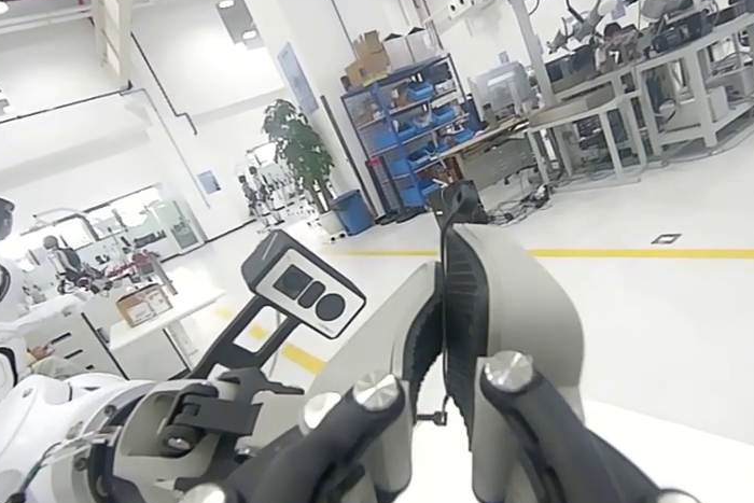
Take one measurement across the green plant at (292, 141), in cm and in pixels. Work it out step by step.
Physical size ≈ 116.5 cm
Edge pixels: (267, 108), (330, 189)
Size in the image = √((330 − 267)² + (189 − 108)²) = 103 px
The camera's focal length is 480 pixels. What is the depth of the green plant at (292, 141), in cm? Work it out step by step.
Depth = focal length × physical size ÷ size in the image = 480 × 116.5 ÷ 103 = 542.9 cm
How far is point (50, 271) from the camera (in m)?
5.40
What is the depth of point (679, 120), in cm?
379.2
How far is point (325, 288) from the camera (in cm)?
28.1
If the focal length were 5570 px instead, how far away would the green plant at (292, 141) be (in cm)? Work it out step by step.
Depth = focal length × physical size ÷ size in the image = 5570 × 116.5 ÷ 103 = 6300.0 cm
